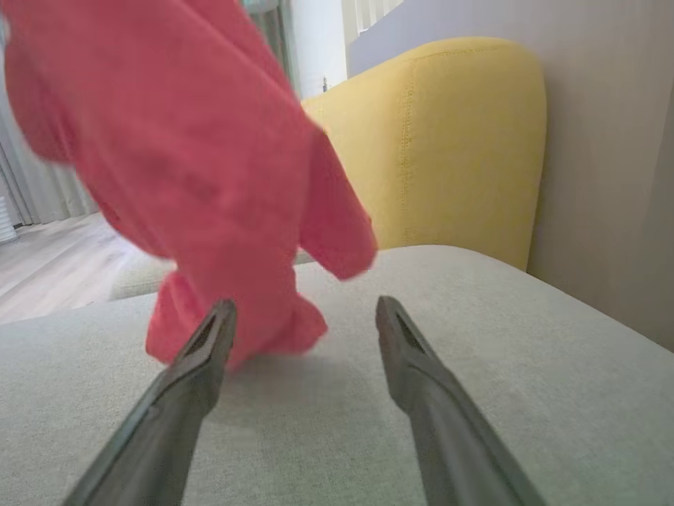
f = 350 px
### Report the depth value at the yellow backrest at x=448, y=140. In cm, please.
Around 64.9 centimetres.

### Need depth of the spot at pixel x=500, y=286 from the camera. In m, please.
Somewhere near 0.422 metres.

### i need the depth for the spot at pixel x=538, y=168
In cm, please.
It's about 71.4 centimetres away.

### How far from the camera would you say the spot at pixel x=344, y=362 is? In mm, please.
That's 294 millimetres.

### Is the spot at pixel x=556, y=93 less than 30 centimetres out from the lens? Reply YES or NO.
NO

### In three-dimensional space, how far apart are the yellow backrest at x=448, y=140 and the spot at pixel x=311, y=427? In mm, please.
About 565 millimetres.

